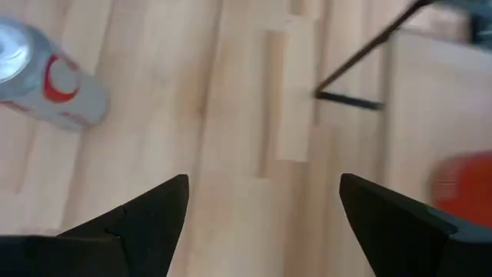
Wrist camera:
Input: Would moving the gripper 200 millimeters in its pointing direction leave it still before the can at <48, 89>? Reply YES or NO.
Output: NO.
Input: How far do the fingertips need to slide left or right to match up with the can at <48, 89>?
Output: It comes to 0.164 meters left.
